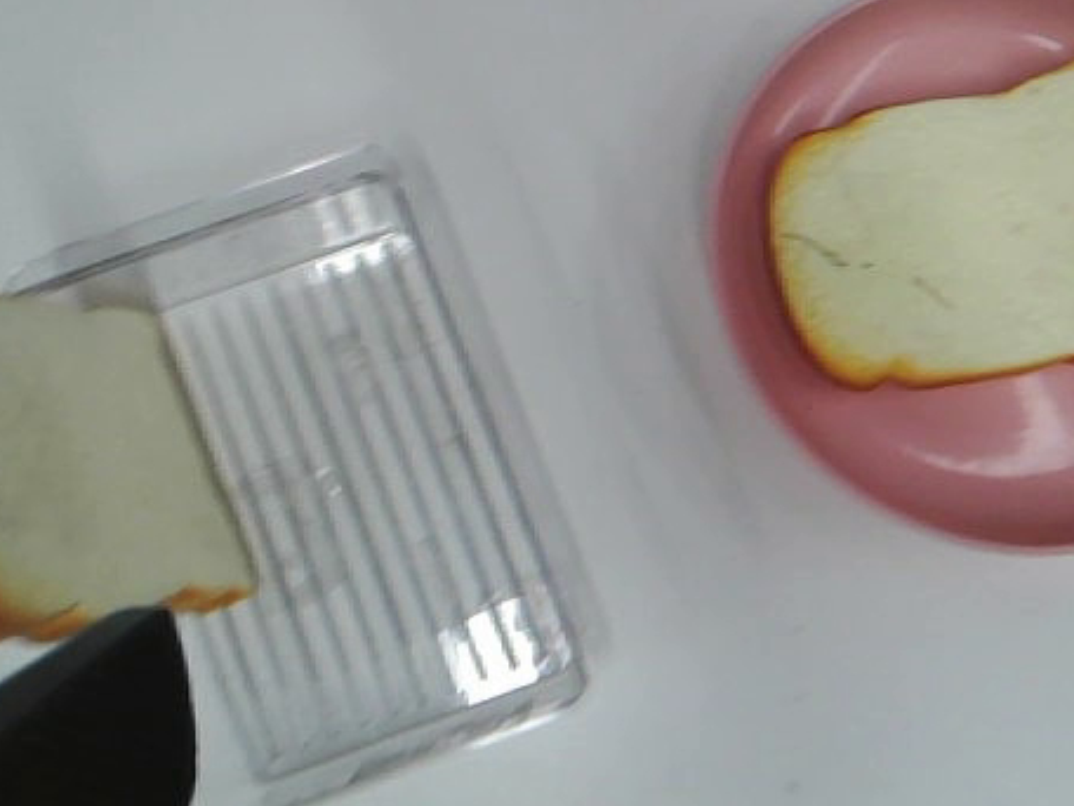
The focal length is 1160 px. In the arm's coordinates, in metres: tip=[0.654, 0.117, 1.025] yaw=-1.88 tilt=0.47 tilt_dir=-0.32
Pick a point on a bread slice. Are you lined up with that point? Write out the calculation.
Bread slice: pixel (962, 239)
Going straight down, the gripper lands at: (632, 552)
Gap right in the image ≈ 0.114 m
Gap up in the image ≈ 0.112 m
Image right, in the arm's axes = (cos(yaw), sin(yaw)) = (cos(-1.88), sin(-1.88)) = (-0.304, -0.953)
Image up, in the arm's axes = (-sin(yaw), cos(yaw)) = (0.953, -0.304)
Move = gap right * image right + gap up * image up = 0.114 * (-0.304, -0.953) + 0.112 * (0.953, -0.304) = (0.072, -0.143) m
Goal = tip + move = (0.654, 0.117) + (0.072, -0.143) = (0.726, -0.026) m
Length of the move = sqrt(0.072^2 + (-0.143)^2) = 0.160 m
Lined up (within 0.02 m)? 0.160 >= 0.02, so no
